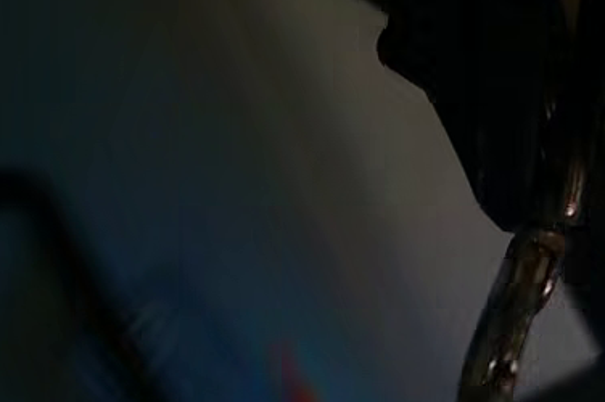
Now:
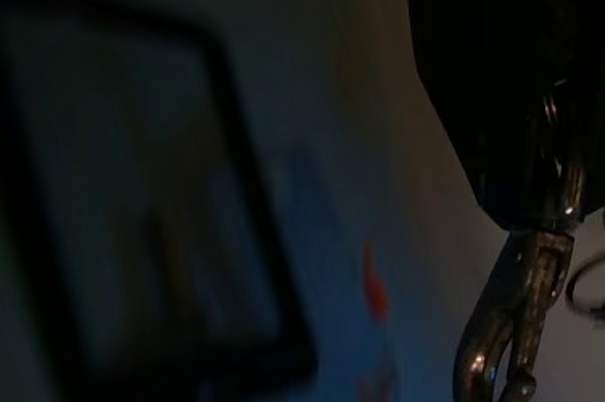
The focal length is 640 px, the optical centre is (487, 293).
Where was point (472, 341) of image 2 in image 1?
on the gripper
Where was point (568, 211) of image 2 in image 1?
on the gripper
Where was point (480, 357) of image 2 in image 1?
moved
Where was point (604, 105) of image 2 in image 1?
on the gripper
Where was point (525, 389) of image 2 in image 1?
on the gripper
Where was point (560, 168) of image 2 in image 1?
on the gripper
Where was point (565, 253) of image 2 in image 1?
on the gripper
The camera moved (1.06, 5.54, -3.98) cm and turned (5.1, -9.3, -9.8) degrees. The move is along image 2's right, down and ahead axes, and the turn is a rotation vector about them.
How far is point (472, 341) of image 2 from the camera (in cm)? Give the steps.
Same point in image 1: it moves with the camera, so can't triangulate
Estimated depth ≈ 9.5 cm
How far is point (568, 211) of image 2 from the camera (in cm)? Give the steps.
Same point in image 1: it moves with the camera, so can't triangulate
Estimated depth ≈ 9.1 cm
